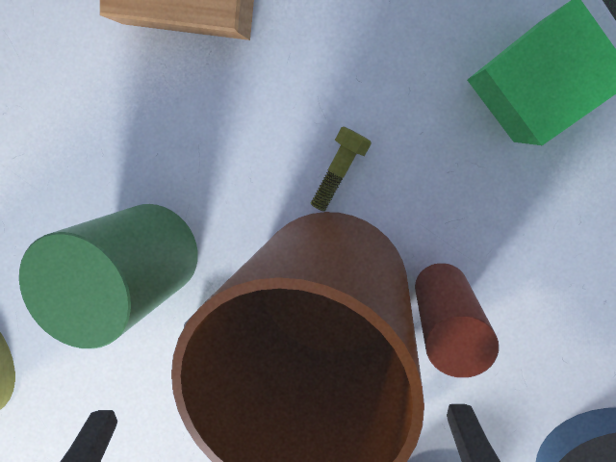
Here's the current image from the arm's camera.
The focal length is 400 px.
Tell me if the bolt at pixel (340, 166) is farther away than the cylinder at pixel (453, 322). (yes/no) Yes.
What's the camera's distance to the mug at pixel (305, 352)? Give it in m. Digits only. 0.194
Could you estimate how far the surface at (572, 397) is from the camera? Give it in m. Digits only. 0.185
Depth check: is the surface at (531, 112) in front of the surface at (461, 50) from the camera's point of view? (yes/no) Yes.
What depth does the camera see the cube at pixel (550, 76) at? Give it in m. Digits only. 0.128
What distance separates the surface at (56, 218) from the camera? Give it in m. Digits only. 0.213
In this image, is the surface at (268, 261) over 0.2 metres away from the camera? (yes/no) No.
